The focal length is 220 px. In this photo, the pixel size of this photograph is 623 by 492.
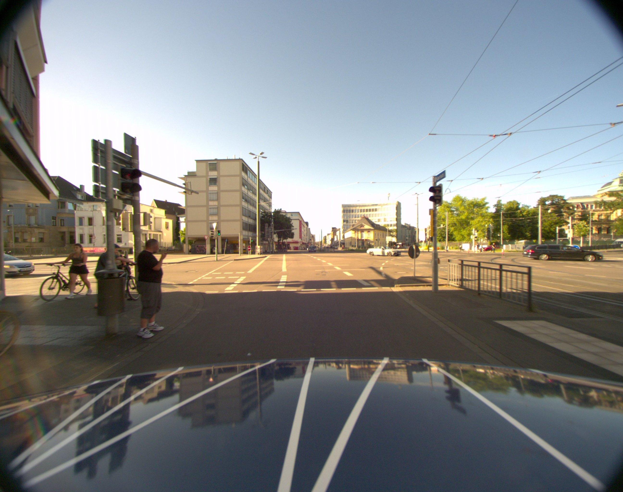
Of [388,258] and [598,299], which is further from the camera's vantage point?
[388,258]

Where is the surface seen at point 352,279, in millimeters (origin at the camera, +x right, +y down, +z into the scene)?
(1886, 1470, 10423)

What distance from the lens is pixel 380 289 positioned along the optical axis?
7.93 meters

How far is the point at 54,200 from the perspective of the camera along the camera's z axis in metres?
7.74

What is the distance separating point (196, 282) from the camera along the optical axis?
35.6 ft

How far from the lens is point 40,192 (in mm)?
6649

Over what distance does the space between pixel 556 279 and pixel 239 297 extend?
13208mm

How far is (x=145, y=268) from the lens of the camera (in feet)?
12.3

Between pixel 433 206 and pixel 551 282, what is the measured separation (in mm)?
7146

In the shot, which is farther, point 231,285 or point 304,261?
point 304,261

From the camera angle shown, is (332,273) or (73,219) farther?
(73,219)

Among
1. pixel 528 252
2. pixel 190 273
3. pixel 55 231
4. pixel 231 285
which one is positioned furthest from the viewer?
pixel 55 231

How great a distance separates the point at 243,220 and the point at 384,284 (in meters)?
40.9

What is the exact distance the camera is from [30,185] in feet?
19.1

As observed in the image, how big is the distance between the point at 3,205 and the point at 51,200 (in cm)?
135

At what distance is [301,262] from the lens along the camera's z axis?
1980cm

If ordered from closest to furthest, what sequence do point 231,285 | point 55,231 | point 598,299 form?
point 598,299
point 231,285
point 55,231

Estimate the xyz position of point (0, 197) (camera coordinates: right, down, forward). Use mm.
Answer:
(-8982, -1453, 6297)

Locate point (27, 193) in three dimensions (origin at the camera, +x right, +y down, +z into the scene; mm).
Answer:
(-7550, -1450, 5780)

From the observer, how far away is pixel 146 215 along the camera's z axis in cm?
5128

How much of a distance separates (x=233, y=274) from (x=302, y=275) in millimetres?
4326

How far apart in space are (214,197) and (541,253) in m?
49.2

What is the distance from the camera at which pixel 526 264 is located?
53.2 feet
